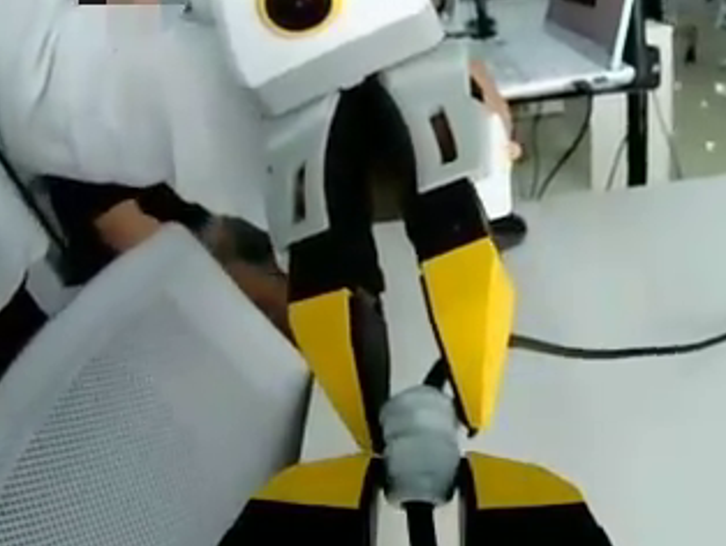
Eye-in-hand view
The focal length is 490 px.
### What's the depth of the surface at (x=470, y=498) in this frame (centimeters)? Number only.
8.7

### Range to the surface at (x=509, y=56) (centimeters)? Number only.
60.6

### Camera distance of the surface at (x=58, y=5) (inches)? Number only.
10.8

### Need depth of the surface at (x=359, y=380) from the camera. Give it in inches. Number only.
5.4

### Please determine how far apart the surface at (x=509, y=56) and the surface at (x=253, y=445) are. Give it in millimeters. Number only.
574

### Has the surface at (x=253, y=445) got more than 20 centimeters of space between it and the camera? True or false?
true

